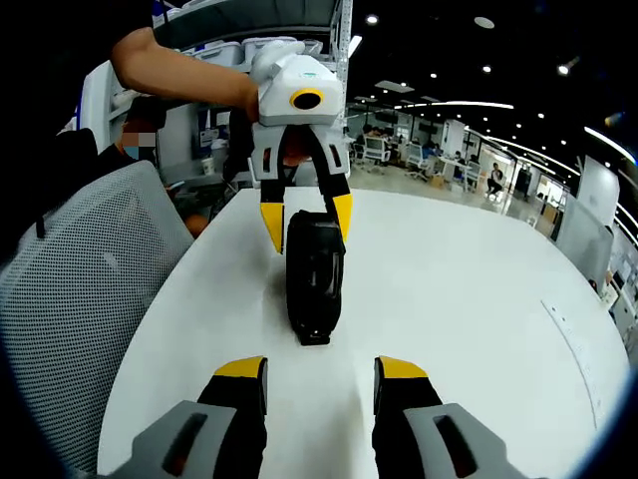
Determine whether the spot at x=160, y=292 is positioned farther from the camera than the tape measure @ x=316, y=274.
1. No
2. Yes

2. Yes

What's nearer the camera in this picture, the spot at x=359, y=212 or the spot at x=193, y=315?
1. the spot at x=193, y=315
2. the spot at x=359, y=212

1. the spot at x=193, y=315

How far is the spot at x=377, y=125 from me, looking through this camera?
1. 7768 mm
2. 12892 mm
3. 4681 mm

3. 4681 mm

Estimate how far the spot at x=193, y=315 lies from the tape measure @ x=316, y=274 in the physical scene.
1. 65 mm
2. 134 mm
3. 277 mm
4. 573 mm

2. 134 mm

Which of these two is further from the camera: the spot at x=262, y=133, the spot at x=384, y=99?
1. the spot at x=384, y=99
2. the spot at x=262, y=133

1. the spot at x=384, y=99

If I'm looking through this camera, how far away is the spot at x=213, y=256?
1. 262 mm
2. 457 mm

1. 262 mm

